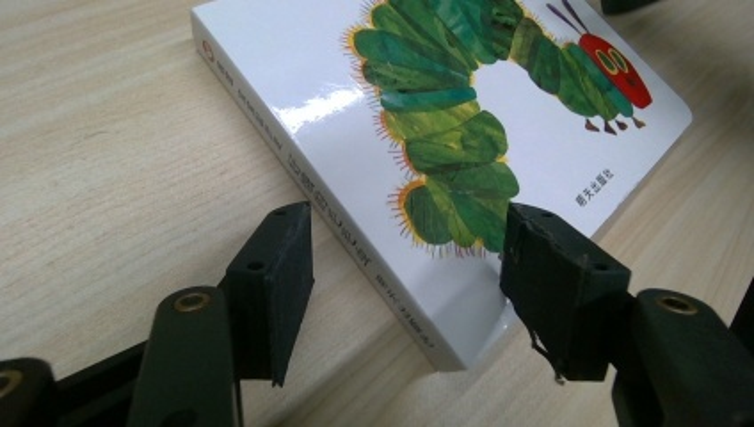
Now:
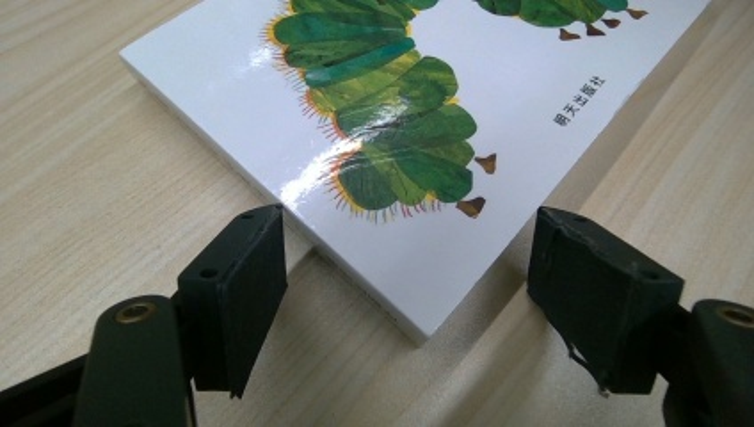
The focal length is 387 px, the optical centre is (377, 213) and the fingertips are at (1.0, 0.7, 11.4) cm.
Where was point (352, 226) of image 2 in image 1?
[412, 255]
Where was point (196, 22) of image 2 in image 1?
[274, 5]
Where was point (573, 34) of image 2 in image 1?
[594, 127]
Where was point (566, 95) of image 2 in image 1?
[586, 179]
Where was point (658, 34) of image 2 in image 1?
[651, 145]
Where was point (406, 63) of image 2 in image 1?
[468, 111]
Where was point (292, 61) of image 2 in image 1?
[369, 77]
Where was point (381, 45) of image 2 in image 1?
[448, 87]
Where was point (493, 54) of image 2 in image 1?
[534, 126]
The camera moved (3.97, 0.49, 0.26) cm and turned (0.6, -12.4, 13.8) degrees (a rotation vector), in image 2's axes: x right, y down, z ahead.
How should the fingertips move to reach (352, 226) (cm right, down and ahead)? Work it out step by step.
Same point in image 1: (412, 255)
Lens distortion: small
Corrected for the turn = (412, 255) rotated by (-0.6, 12.4, -13.8) degrees = (509, 241)
Shift in x = 509 - 352 = 157 px
Pixels from centre = 509 - 377 = 132 px
Depth = (focal length * move right - pixels from centre * move ahead) / shift = (387 * 3.97 - 132 * 0.26) / 157 = (1536.39 - 34.32) / 157 = 1502.07 / 157 = 9.6 cm
Right of the camera = (x - centre x) * depth / focal length = (352 - 377) * 9.6 / 387 = -0.6 cm
Down from the camera = (y - centre y) * depth / focal length = (226 - 213) * 9.6 / 387 = 0.3 cm
Offset = (right, down, depth) - fingertips = (-0.6, 0.3, 9.6) - (1.0, 0.7, 11.4) = (-1.6, -0.4, -1.8) cm
Is that point where the fingertips would close? yes
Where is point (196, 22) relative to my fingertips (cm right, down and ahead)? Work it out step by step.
Same point in image 1: (274, 5)
Lens distortion: small
Corrected for the turn = (274, 5) rotated by (-0.6, 12.4, -13.8) degrees = (316, 39)
Shift in x = 316 - 196 = 120 px
Pixels from centre = 316 - 377 = -61 px
Depth = (focal length * move right - pixels from centre * move ahead) / shift = (387 * 3.97 - (-61) * 0.26) / 120 = (1536.39 - (-15.86)) / 120 = 1552.25 / 120 = 12.9 cm
Right of the camera = (x - centre x) * depth / focal length = (196 - 377) * 12.9 / 387 = -6.0 cm
Down from the camera = (y - centre y) * depth / focal length = (22 - 213) * 12.9 / 387 = -6.4 cm
Offset = (right, down, depth) - fingertips = (-6.0, -6.4, 12.9) - (1.0, 0.7, 11.4) = (-7.0, -7.1, 1.5) cm
Is that point where the fingertips would close? no
